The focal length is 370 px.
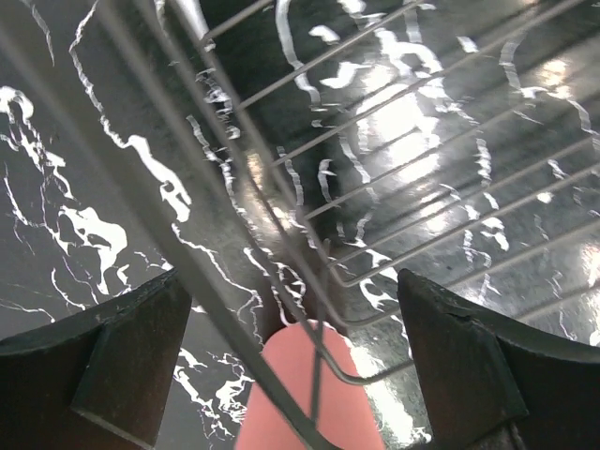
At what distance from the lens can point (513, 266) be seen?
0.222m

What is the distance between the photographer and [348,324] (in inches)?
9.36

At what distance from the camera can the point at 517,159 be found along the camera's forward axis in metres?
0.196

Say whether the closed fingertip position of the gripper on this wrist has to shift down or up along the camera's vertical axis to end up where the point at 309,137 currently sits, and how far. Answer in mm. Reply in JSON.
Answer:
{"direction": "up", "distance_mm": 67}

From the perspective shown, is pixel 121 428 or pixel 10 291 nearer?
pixel 121 428

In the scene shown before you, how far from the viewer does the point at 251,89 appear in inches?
7.14

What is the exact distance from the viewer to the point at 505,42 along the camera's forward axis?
0.174 metres

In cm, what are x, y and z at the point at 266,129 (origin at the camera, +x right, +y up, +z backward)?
(-1.8, 5.1, -18.9)

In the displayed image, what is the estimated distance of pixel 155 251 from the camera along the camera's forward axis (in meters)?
0.216

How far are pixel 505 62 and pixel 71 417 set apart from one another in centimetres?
21.5

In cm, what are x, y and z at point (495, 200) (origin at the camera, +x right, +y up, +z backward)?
(10.9, 1.6, -20.5)

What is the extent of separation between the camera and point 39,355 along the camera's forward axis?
0.201 feet

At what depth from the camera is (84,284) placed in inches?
8.83

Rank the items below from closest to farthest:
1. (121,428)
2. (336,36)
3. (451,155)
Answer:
(121,428)
(336,36)
(451,155)

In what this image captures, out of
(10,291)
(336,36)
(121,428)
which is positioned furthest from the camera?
(10,291)

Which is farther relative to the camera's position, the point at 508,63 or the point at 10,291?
the point at 10,291

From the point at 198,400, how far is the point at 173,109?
0.662 ft

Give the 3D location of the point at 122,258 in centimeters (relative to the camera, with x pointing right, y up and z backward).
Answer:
(-10.7, -1.8, -21.7)

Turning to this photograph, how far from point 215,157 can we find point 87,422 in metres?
0.142

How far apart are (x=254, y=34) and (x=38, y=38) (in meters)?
0.102

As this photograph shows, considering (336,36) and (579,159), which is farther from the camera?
(579,159)

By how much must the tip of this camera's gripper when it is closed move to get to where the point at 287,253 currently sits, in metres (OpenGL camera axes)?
(-0.006, 0.004, -0.068)

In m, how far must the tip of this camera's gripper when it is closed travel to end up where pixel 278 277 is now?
0.076

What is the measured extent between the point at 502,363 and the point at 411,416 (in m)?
0.232

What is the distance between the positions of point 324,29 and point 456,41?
0.063m

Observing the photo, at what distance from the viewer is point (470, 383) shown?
87mm

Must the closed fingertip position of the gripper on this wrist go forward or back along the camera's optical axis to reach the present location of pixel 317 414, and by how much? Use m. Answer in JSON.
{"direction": "forward", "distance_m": 0.019}
